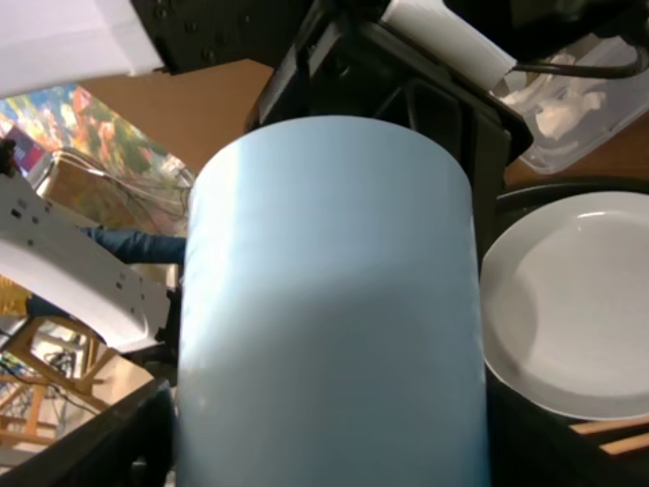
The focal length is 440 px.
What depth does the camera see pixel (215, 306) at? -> 84 millimeters
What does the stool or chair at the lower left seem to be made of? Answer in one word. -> Wood
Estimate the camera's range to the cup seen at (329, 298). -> 77 millimeters
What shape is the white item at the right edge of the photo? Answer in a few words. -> Round and fairly flat
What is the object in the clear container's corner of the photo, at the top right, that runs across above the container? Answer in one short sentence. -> It is a black cable.
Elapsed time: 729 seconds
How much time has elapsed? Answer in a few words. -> 729 seconds
